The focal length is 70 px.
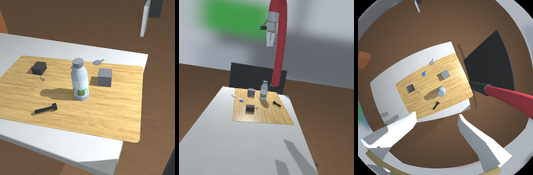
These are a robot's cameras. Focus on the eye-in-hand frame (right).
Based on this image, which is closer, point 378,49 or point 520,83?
point 378,49

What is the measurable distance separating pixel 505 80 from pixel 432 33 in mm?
1633

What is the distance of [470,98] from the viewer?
1.40m

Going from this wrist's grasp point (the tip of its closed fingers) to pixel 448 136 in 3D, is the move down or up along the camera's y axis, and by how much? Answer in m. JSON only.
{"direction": "down", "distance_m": 1.257}

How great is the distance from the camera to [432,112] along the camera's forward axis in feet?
1.54

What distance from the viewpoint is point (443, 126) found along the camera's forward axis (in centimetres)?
149.2

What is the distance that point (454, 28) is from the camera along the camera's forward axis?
120.1 cm

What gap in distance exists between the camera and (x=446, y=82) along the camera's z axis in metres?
0.44

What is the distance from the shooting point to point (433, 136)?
60.56 inches

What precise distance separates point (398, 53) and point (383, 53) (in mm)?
655

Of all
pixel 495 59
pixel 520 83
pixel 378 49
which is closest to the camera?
pixel 495 59

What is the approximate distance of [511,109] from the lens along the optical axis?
147.8 cm

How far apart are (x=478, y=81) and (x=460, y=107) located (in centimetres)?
67.0

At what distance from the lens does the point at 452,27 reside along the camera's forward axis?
1.20 meters

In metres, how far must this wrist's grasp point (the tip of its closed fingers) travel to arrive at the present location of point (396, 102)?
0.55

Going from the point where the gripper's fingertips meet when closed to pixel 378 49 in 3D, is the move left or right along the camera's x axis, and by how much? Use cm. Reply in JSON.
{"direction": "left", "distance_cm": 210.1}

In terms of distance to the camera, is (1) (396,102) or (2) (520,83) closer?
(1) (396,102)

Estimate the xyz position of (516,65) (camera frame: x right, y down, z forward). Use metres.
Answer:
(2.300, -0.693, 1.301)

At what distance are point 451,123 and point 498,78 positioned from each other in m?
1.39

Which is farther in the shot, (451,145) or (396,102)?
(451,145)

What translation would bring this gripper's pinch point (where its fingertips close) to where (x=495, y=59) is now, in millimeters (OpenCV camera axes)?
(445, -291, 355)

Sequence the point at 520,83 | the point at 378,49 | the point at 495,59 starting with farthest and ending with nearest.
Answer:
the point at 520,83, the point at 378,49, the point at 495,59

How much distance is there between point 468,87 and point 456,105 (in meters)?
0.15

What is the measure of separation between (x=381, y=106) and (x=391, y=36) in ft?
6.74

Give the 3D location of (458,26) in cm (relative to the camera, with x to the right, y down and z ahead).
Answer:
(31.3, -147.6, 118.8)

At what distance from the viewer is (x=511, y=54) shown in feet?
4.12

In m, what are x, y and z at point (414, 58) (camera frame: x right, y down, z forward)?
(-0.213, -0.207, 0.422)
